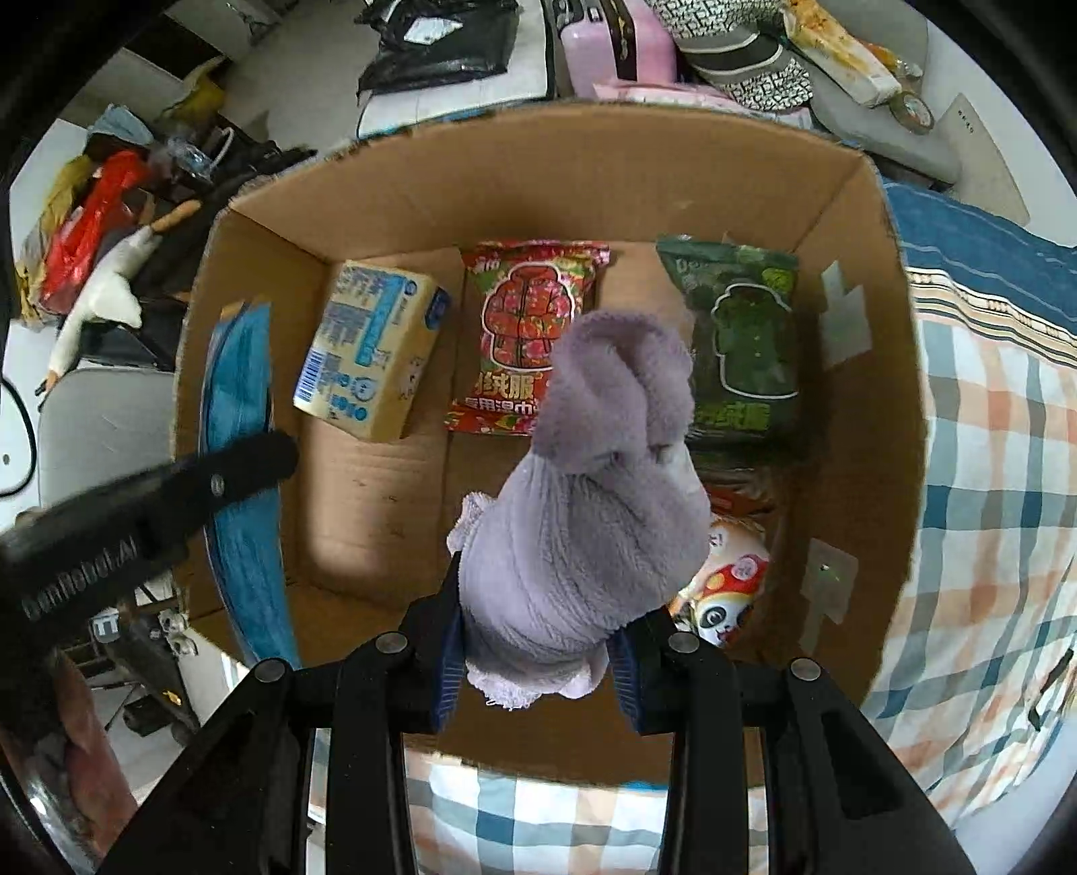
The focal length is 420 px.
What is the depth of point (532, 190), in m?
0.179
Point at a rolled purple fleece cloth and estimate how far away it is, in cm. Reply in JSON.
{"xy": [593, 499], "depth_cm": 7.3}
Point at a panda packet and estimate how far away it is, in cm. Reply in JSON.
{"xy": [727, 586], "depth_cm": 16.2}
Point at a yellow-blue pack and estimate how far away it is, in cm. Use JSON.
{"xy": [371, 357], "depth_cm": 20.3}
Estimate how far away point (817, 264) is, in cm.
16.1
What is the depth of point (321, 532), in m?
0.264
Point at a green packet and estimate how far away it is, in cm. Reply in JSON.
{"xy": [741, 330], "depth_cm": 16.1}
